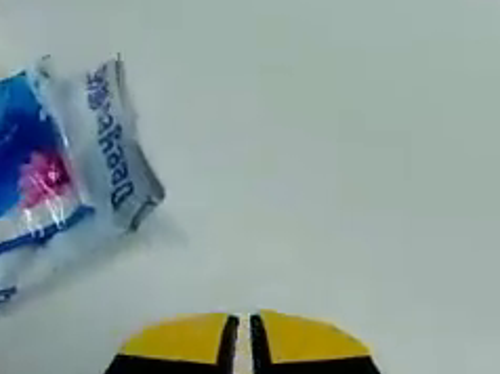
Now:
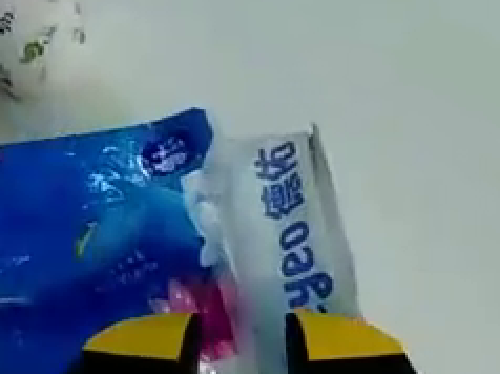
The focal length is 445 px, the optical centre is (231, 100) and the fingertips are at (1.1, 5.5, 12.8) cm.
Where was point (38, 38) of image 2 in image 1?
out of view
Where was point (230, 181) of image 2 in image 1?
[70, 87]
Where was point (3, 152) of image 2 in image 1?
out of view
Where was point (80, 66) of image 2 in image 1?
out of view
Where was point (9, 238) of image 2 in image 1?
out of view
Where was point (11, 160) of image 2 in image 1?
out of view
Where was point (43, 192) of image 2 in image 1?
out of view
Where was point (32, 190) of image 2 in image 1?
out of view
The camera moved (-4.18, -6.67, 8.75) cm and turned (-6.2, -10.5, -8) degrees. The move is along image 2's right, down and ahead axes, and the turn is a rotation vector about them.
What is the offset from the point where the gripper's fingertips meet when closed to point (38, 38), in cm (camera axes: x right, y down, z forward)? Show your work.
Match in image 1: out of view, so can't triangulate
Depth by eye: about 18.1 cm
Right of the camera: about -8.5 cm
Down from the camera: about -2.7 cm
From the fingertips = (right, down, depth) - fingertips = (-8.5, -2.7, 18.1) - (1.1, 5.5, 12.8) = (-9.6, -8.2, 5.3) cm
Is that point where the fingertips would close? no
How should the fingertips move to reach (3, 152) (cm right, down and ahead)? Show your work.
Match in image 1: out of view, so can't triangulate
Depth by eye: about 16.6 cm
Right of the camera: about -9.5 cm
Down from the camera: about 2.1 cm
From the fingertips = (right, down, depth) - fingertips = (-9.5, 2.1, 16.6) - (1.1, 5.5, 12.8) = (-10.6, -3.4, 3.8) cm
Is that point where the fingertips would close? no
